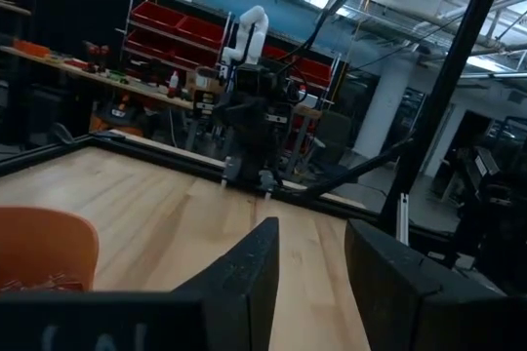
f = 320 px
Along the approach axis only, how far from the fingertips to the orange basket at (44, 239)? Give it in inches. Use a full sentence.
The approach depth from the fingertips to the orange basket at (44, 239) is about 3.8 in.
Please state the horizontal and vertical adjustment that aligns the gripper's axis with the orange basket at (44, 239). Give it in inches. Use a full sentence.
To line the gripper up with the orange basket at (44, 239) in its own frame, it should move 7.2 in to the left and 2.4 in down.
